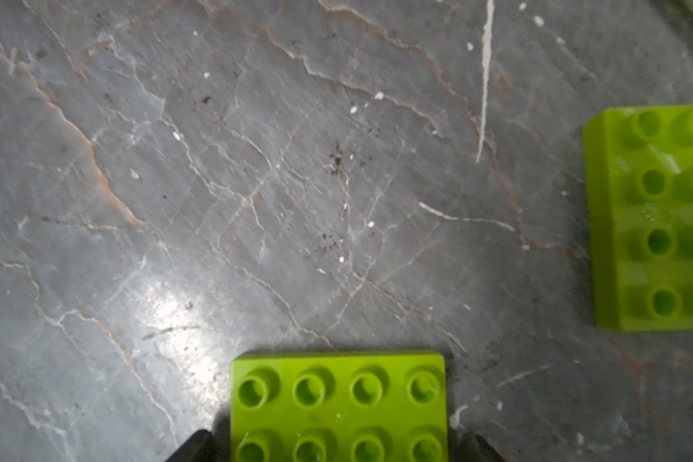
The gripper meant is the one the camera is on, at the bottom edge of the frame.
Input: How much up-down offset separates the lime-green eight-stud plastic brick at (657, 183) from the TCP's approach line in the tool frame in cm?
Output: 6.9 cm up
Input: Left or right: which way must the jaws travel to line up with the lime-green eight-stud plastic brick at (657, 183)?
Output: Right
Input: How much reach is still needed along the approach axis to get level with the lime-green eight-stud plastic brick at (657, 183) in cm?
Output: 2.8 cm
